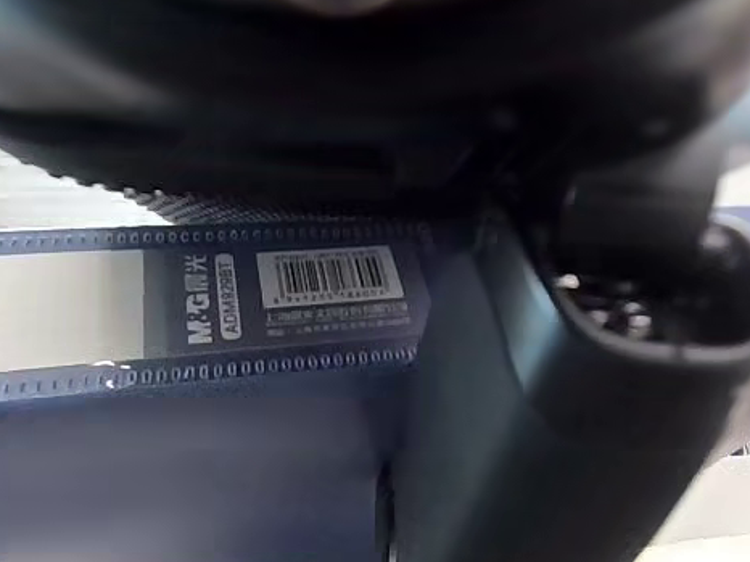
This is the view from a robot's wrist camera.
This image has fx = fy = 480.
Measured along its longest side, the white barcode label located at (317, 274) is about 2.4 centimetres.
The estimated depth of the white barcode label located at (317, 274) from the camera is 8.5 centimetres.
